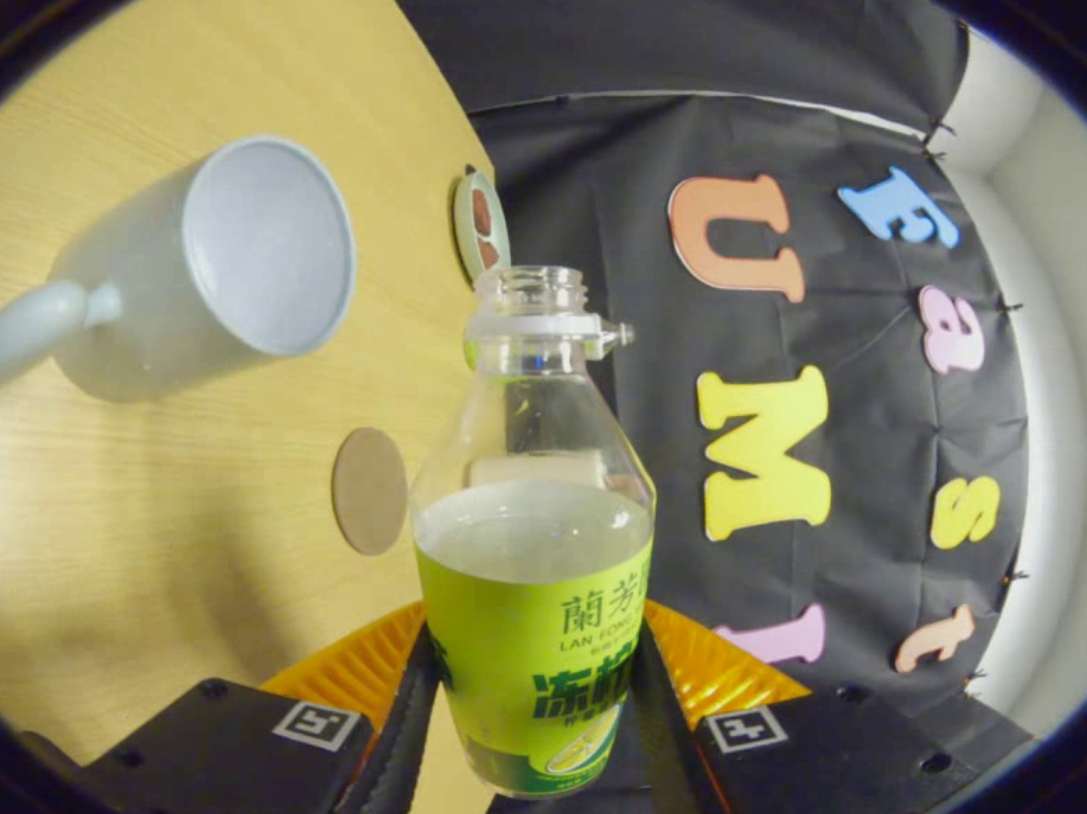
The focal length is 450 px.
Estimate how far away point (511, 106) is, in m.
0.77
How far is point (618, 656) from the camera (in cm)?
10.4
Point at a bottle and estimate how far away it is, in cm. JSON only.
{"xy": [532, 489], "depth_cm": 9.8}
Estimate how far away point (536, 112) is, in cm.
78.1
